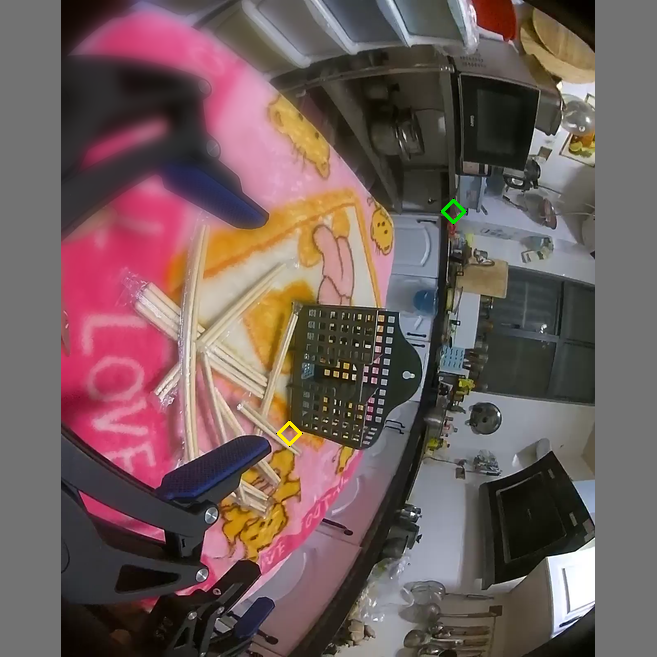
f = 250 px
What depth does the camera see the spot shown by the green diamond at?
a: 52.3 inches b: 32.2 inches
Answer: a
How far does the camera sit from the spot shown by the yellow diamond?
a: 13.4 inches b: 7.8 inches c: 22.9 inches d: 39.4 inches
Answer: a
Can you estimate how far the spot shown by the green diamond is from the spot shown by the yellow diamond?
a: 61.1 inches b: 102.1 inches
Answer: a
